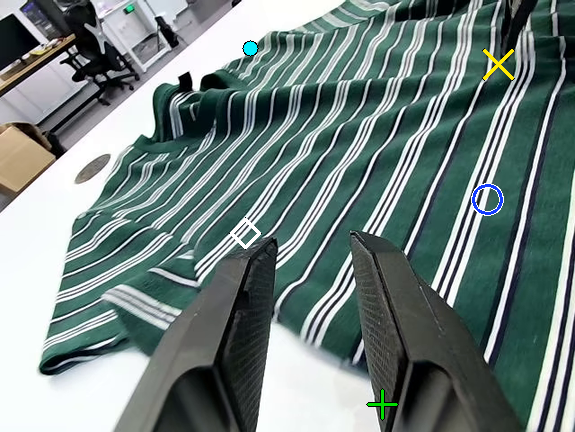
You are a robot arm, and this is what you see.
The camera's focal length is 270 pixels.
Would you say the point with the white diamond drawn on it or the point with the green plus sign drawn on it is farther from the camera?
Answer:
point with the white diamond drawn on it
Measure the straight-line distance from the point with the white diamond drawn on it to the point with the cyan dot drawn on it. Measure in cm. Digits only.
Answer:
39.2
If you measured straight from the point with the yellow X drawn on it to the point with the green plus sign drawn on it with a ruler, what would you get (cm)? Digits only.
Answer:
27.6
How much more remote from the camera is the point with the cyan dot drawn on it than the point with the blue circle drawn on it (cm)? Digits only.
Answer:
29.9
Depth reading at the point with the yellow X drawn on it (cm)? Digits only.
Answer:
22.0
